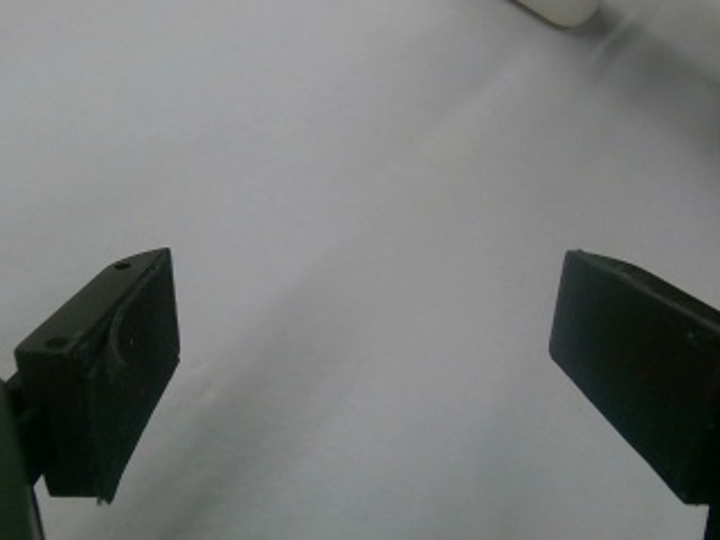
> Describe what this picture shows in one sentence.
Two dark gripper fingers are held apart over a plain, pale surface, with part of a light-coloured object at the top edge.
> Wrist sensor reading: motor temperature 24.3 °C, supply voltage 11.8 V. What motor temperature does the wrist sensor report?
The motor temperature is 24.3 °C.
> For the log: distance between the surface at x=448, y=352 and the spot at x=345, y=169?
0.087 m.
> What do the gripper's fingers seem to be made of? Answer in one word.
Plastic
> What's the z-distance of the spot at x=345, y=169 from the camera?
0.209 m.
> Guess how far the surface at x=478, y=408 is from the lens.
0.171 m.
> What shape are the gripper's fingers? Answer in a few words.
Blocky wedges with angled ends
